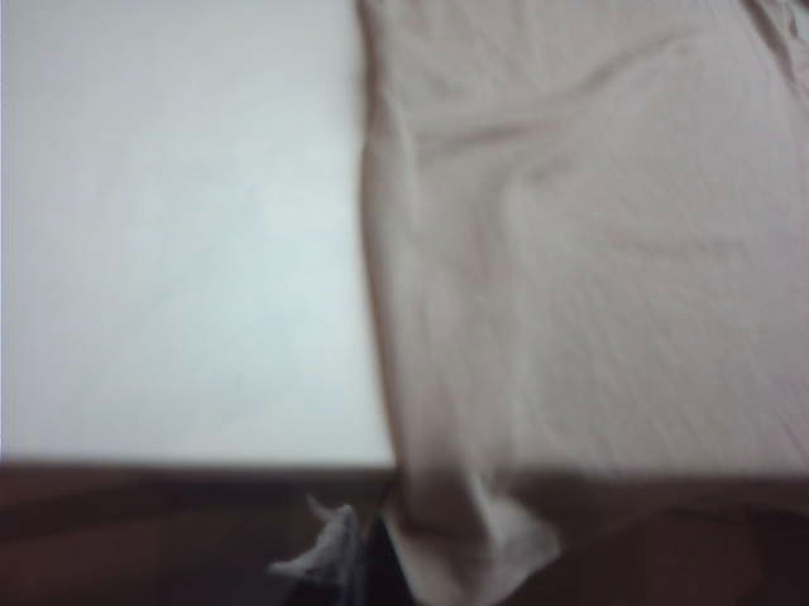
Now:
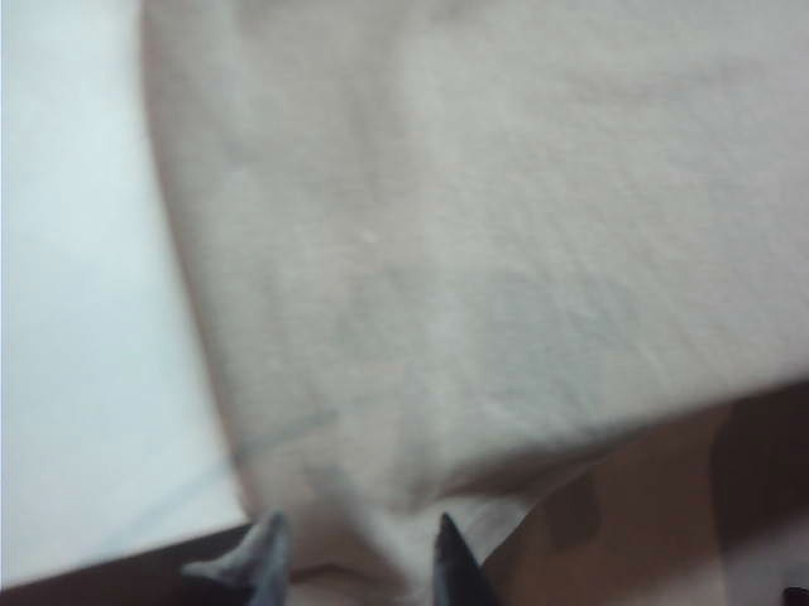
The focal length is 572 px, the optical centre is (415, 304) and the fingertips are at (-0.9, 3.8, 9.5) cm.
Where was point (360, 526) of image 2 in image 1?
[465, 485]
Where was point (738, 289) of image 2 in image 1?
[727, 398]
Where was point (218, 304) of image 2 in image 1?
[393, 319]
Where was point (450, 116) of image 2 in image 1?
[532, 238]
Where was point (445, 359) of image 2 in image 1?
[522, 389]
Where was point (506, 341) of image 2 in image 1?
[560, 390]
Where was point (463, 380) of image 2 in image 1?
[532, 408]
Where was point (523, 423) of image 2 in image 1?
[570, 451]
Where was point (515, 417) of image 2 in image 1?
[565, 444]
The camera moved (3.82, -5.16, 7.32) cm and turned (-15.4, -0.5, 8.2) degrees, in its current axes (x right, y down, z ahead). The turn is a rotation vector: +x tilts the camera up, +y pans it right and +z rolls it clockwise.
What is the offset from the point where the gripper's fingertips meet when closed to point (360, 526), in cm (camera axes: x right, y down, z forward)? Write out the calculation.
In image 1: (465, 485)
Lens distortion: small
Corrected for the turn = (465, 485) rotated by (15.4, 0.5, -8.2) degrees = (481, 317)
Parallax in y = 317 − 526 = -209 px
Pixels from centre = 317 − 304 = 13 px
Depth = (focal length × move down − pixels from centre × move ahead) ÷ parallax = (572 × (-5.16) − 13 × 7.32) ÷ (-209) = (-2951.52 − 95.16) ÷ (-209) = -3046.68 ÷ (-209) = 14.6 cm
Right of the camera = (x − centre x) × depth ÷ focal length = (360 − 415) × 14.6 ÷ 572 = -1.4 cm
Down from the camera = (y − centre y) × depth ÷ focal length = (526 − 304) × 14.6 ÷ 572 = 5.7 cm
Offset = (right, down, depth) − fingertips = (-1.4, 5.7, 14.6) − (-0.9, 3.8, 9.5) = (-0.5, 1.9, 5.1) cm
Between the fingers? no
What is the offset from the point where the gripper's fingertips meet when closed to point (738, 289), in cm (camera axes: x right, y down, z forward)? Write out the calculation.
In image 1: (727, 398)
Lens distortion: small
Corrected for the turn = (727, 398) rotated by (15.4, 0.5, -8.2) degrees = (734, 198)
Parallax in y = 198 − 289 = -91 px
Pixels from centre = 198 − 304 = -106 px
Depth = (focal length × move down − pixels from centre × move ahead) ÷ parallax = (572 × (-5.16) − (-106) × 7.32) ÷ (-91) = (-2951.52 − (-775.92)) ÷ (-91) = -2175.6 ÷ (-91) = 23.9 cm
Right of the camera = (x − centre x) × depth ÷ focal length = (738 − 415) × 23.9 ÷ 572 = 13.5 cm
Down from the camera = (y − centre y) × depth ÷ focal length = (289 − 304) × 23.9 ÷ 572 = -0.6 cm
Offset = (right, down, depth) − fingertips = (13.5, -0.6, 23.9) − (-0.9, 3.8, 9.5) = (14.4, -4.4, 14.4) cm
Between the fingers? no
